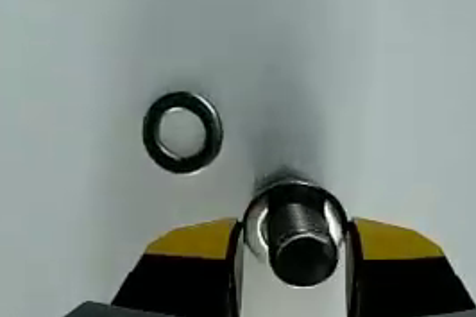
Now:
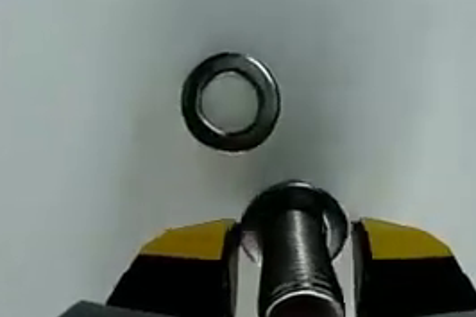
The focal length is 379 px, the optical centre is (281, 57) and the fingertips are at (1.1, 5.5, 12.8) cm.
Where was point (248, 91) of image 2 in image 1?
[195, 121]
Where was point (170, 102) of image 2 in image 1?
[135, 134]
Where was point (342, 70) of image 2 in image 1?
[294, 86]
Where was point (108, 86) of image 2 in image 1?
[83, 127]
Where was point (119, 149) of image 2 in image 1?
[99, 179]
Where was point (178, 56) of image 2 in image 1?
[137, 92]
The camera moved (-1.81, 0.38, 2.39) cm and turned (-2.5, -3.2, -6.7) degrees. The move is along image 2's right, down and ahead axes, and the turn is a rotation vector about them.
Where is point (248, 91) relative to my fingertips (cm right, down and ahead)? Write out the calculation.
Match in image 1: (195, 121)
Lens distortion: small
Corrected for the turn = (195, 121) rotated by (2.5, 3.2, 6.7) degrees = (212, 94)
Parallax in x = 212 − 248 = -36 px
Pixels from centre = 212 − 281 = -69 px
Depth = (focal length × move right − pixels from centre × move ahead) ÷ parallax = (379 × (-1.81) − (-69) × 2.39) ÷ (-36) = (-685.99 − (-164.91)) ÷ (-36) = -521.08 ÷ (-36) = 14.5 cm
Right of the camera = (x − centre x) × depth ÷ focal length = (248 − 281) × 14.5 ÷ 379 = -1.3 cm
Down from the camera = (y − centre y) × depth ÷ focal length = (91 − 57) × 14.5 ÷ 379 = 1.3 cm
From the fingertips = (right, down, depth) − fingertips = (-1.3, 1.3, 14.5) − (1.1, 5.5, 12.8) = (-2.4, -4.2, 1.7) cm
Between the fingers? no
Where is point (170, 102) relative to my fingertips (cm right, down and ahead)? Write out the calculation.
Match in image 1: (135, 134)
Lens distortion: too large to triangulate
Depth ≈ 13.9 cm
Right of the camera = (x − centre x) × depth ÷ focal length = (170 − 281) × 13.9 ÷ 379 = -4.1 cm
Down from the camera = (y − centre y) × depth ÷ focal length = (102 − 57) × 13.9 ÷ 379 = 1.7 cm
From the fingertips = (right, down, depth) − fingertips = (-4.1, 1.7, 13.9) − (1.1, 5.5, 12.8) = (-5.2, -3.8, 1.1) cm
Between the fingers? no
